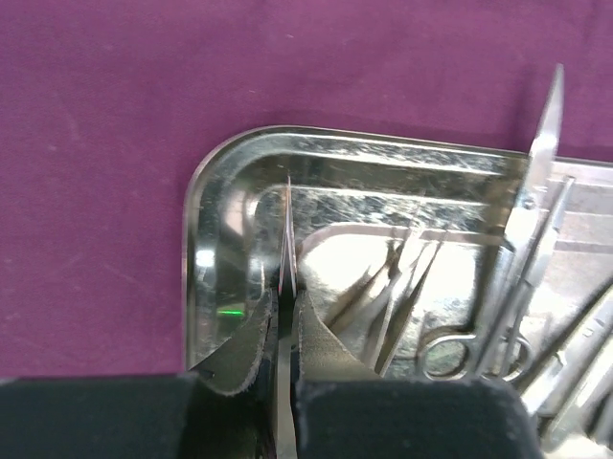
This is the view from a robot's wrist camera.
The estimated depth of the point at [577, 118] from the camera is 14.0 cm.
The estimated depth of the point at [547, 279] from the camera is 16.0 cm.
The estimated depth of the point at [223, 313] from the camera is 14.9 cm.
The estimated depth of the point at [197, 29] from the camera is 11.8 cm.
The estimated depth of the point at [148, 144] from the camera is 12.8 cm.
The estimated depth of the point at [319, 63] from the camera is 12.5 cm.
